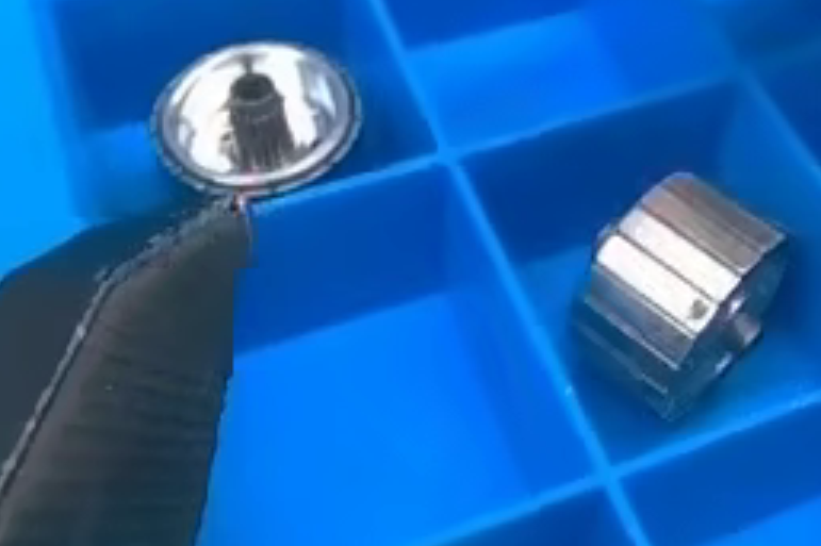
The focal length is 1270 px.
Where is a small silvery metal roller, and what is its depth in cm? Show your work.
Location: (685, 273)
Endpoints: (617, 378), (734, 203)
Size in pixels = sqrt((734 - 617)**2 + (378 - 203)**2) = 211 px
Real size ~ 3.4 cm
Depth = focal length * real size / size in pixels = 1270 * 3.4 / 211 = 20.5 cm
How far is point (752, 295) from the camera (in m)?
0.201
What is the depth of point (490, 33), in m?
0.258
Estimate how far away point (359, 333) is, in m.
0.215
